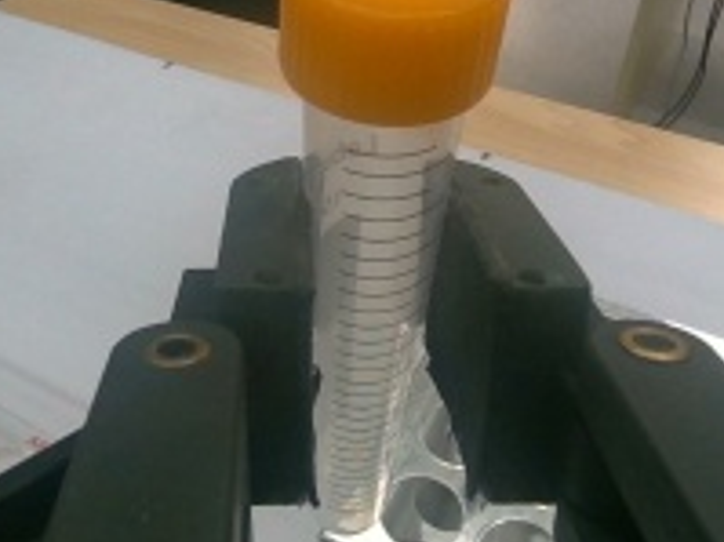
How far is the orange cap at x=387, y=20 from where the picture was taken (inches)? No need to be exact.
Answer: The camera is 2 in from the orange cap at x=387, y=20.
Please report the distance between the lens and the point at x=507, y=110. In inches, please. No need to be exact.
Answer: Close to 19 in.
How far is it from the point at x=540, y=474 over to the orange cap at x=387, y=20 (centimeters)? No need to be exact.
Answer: Estimated: 5 cm.
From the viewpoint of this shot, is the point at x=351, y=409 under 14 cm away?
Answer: Yes.
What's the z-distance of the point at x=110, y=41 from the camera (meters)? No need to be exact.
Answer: The camera is 0.52 m from the point at x=110, y=41.
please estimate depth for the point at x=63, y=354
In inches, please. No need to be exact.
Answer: The point at x=63, y=354 sits about 12 in away.
